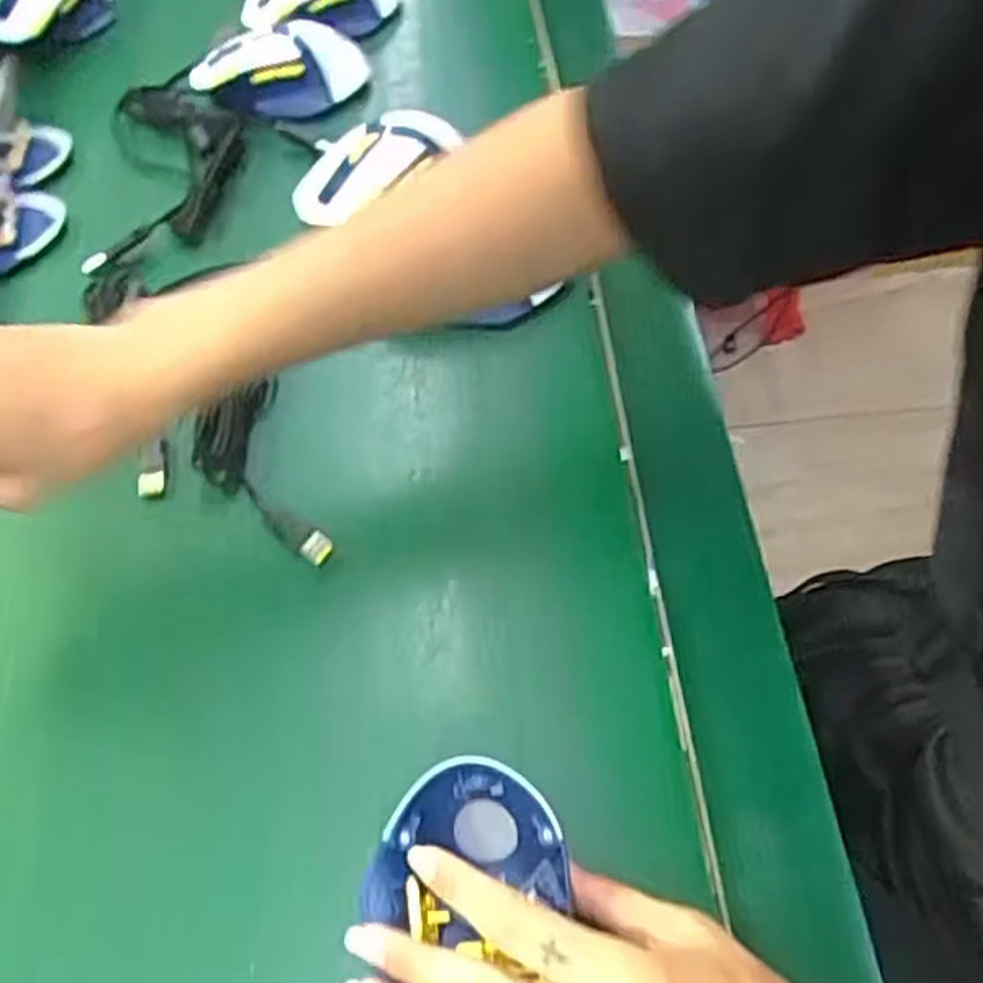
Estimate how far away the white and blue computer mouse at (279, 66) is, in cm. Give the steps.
Edges: (188, 74), (370, 74)
Physical size ≈ 12.7 cm
Size in the image = 370 - 188 = 182 px
Focal length ≈ 930 px
Depth = focal length · physical size / size in the image = 930 · 12.7 / 182 = 64.9 cm
